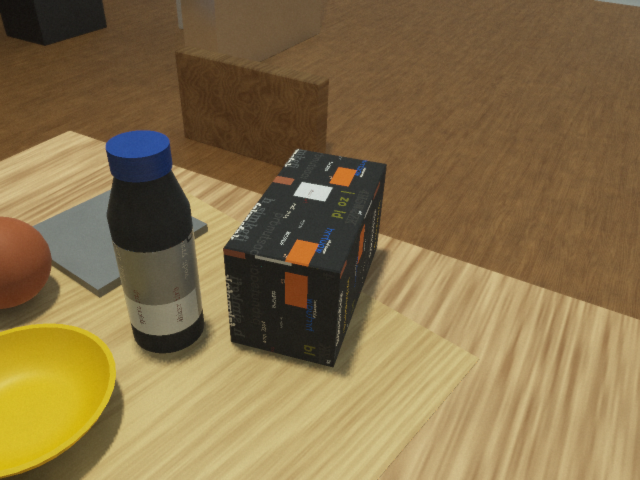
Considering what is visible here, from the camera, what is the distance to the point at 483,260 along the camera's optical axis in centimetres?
143.5

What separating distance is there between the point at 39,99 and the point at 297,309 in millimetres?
2237

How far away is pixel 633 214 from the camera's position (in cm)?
164.2

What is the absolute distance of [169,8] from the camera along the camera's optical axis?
10.987 ft

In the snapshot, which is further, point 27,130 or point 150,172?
point 27,130

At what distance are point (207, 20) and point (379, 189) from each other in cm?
214.2

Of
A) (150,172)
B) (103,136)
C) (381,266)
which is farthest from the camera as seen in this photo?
(103,136)

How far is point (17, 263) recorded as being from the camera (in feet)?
1.066

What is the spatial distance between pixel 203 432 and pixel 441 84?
239.3cm

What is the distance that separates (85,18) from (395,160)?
6.405 feet

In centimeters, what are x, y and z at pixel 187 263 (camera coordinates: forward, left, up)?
(30.2, 7.2, -1.3)

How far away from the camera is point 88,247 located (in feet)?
1.294

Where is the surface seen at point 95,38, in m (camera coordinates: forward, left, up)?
(2.823, 1.137, 1.020)

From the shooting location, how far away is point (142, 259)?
28.5cm

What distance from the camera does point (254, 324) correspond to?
0.320 meters

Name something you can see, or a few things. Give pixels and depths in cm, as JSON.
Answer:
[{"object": "box", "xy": [304, 256], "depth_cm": 28.9}]

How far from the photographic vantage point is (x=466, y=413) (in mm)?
300

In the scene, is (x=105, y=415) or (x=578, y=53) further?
(x=578, y=53)
